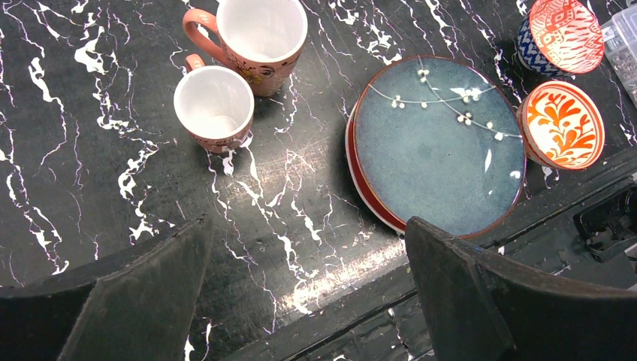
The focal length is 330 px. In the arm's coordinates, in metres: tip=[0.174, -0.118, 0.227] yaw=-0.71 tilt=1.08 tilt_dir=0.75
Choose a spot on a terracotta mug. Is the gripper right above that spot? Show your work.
Terracotta mug: pixel (259, 28)
Spot straight below the gripper: (270, 237)
Offset right in the image ≈ -0.022 m
Offset up in the image ≈ 0.185 m
Image right, in the arm's axes = (cos(yaw), sin(yaw)) = (cos(-0.71), sin(-0.71)) = (0.758, -0.652)
Image up, in the arm's axes = (-sin(yaw), cos(yaw)) = (0.652, 0.758)
Move = offset right · image right + offset up · image up = -0.022 · (0.758, -0.652) + 0.185 · (0.652, 0.758) = (0.104, 0.155) m
Goal = tip + move = (0.174, -0.118) + (0.104, 0.155) = (0.278, 0.037) m
Length of the move = √(0.104² + 0.155²) = 0.187 m
Lined up (within 0.02 m)? 0.187 ≥ 0.02, so no
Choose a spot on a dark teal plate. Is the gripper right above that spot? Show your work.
Dark teal plate: pixel (439, 148)
Spot straight below the gripper: (270, 237)
Offset right in the image ≈ 0.190 m
Offset up in the image ≈ 0.101 m
Image right, in the arm's axes = (cos(yaw), sin(yaw)) = (cos(-0.71), sin(-0.71)) = (0.758, -0.652)
Image up, in the arm's axes = (-sin(yaw), cos(yaw)) = (0.652, 0.758)
Move = offset right · image right + offset up · image up = 0.190 · (0.758, -0.652) + 0.101 · (0.652, 0.758) = (0.210, -0.047) m
Goal = tip + move = (0.174, -0.118) + (0.210, -0.047) = (0.384, -0.165) m
Length of the move = √(0.210² + (-0.047)²) = 0.215 m
Lined up (within 0.02 m)? 0.215 ≥ 0.02, so no
